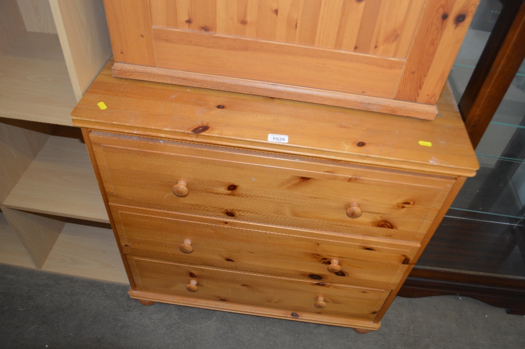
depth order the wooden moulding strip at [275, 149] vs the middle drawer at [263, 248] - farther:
The middle drawer
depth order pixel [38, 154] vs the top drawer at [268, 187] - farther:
Pixel [38, 154]
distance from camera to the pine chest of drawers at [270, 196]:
123.4 cm
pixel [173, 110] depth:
118.6 cm
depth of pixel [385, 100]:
121.3 cm
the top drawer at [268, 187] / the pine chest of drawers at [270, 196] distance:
2.8 cm
